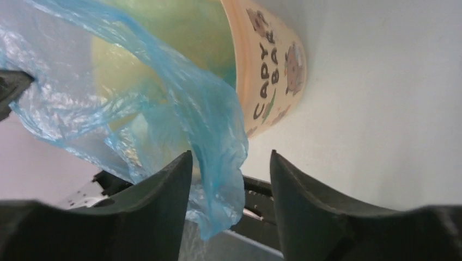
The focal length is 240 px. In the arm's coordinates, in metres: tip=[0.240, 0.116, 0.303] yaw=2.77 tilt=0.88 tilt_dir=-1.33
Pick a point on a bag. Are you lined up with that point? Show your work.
Bag: pixel (202, 108)
Where the gripper would land if lowered straight down: (333, 110)
Gap right in the picture ≈ -0.015 m
Gap up in the picture ≈ 0.030 m
Picture right, in the arm's axes = (cos(yaw), sin(yaw)) = (cos(2.77), sin(2.77)) = (-0.932, 0.363)
Picture up, in the arm's axes = (-sin(yaw), cos(yaw)) = (-0.363, -0.932)
Move = gap right × picture right + gap up × picture up = -0.015 × (-0.932, 0.363) + 0.030 × (-0.363, -0.932) = (0.003, -0.033) m
Target = tip + move = (0.240, 0.116) + (0.003, -0.033) = (0.243, 0.083) m
Distance to move = √(0.003² + (-0.033)²) = 0.033 m
Lined up (within 0.02 m)? 0.033 ≥ 0.02, so no
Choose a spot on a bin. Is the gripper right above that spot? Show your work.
Bin: pixel (272, 70)
Where the gripper would land if lowered straight down: (333, 110)
Gap right in the picture ≈ -0.030 m
Gap up in the picture ≈ 0.058 m
Picture right, in the arm's axes = (cos(yaw), sin(yaw)) = (cos(2.77), sin(2.77)) = (-0.932, 0.363)
Picture up, in the arm's axes = (-sin(yaw), cos(yaw)) = (-0.363, -0.932)
Move = gap right × picture right + gap up × picture up = -0.030 × (-0.932, 0.363) + 0.058 × (-0.363, -0.932) = (0.007, -0.065) m
Target = tip + move = (0.240, 0.116) + (0.007, -0.065) = (0.247, 0.051) m
Distance to move = √(0.007² + (-0.065)²) = 0.065 m
Lined up (within 0.02 m)? 0.065 ≥ 0.02, so no
